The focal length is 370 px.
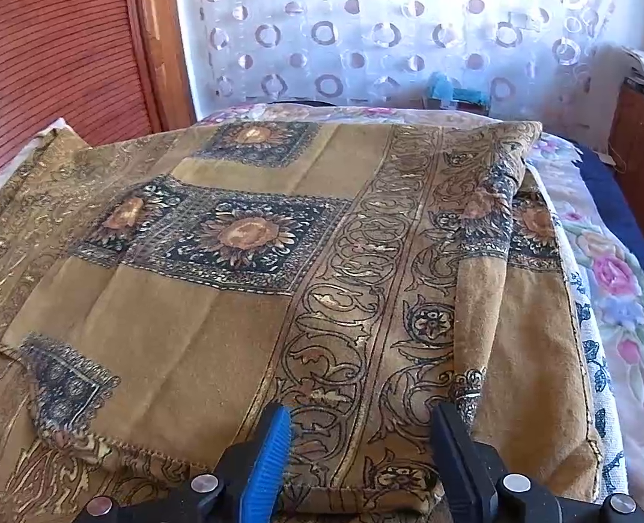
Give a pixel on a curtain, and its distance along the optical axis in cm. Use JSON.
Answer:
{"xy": [393, 11], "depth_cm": 151.1}

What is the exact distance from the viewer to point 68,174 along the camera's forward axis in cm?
37.0

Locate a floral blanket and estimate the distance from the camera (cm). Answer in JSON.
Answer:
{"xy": [620, 283], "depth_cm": 50.7}

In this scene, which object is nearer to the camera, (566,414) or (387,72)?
(566,414)

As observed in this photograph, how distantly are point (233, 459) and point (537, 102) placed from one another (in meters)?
1.985

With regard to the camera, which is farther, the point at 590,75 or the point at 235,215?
the point at 590,75

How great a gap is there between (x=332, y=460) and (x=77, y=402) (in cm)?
11.6

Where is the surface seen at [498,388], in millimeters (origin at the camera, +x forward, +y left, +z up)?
(118, -64, -45)

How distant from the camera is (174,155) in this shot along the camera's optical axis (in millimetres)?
337

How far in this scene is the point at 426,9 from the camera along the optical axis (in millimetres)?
1456

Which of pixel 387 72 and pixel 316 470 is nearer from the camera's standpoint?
pixel 316 470

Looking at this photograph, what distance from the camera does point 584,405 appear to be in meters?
0.098

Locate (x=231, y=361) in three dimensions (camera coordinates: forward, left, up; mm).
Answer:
(146, 38, -40)

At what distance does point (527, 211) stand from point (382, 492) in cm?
18.6

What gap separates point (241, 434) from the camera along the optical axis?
0.391 ft

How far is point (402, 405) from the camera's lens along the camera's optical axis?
123 mm

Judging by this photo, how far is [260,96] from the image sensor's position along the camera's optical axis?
6.548 ft

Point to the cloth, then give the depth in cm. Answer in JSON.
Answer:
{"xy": [241, 269], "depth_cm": 19.2}

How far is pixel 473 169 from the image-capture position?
9.58 inches

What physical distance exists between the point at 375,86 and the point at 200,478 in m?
1.993
